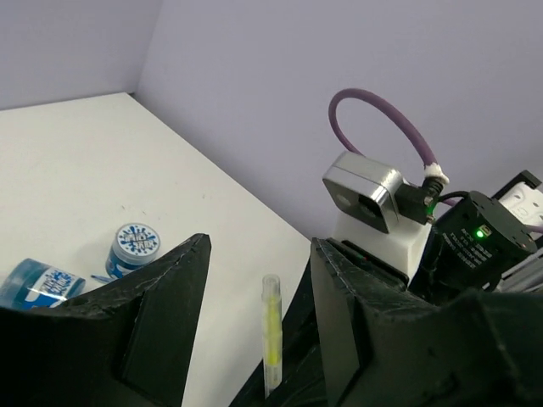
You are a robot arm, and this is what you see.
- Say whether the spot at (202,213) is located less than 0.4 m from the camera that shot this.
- no
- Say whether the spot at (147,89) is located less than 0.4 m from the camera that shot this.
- no
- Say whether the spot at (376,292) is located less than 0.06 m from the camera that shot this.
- no
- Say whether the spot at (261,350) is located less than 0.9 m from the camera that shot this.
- yes
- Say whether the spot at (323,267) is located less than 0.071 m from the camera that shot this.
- no
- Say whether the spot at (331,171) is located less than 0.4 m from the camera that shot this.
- yes
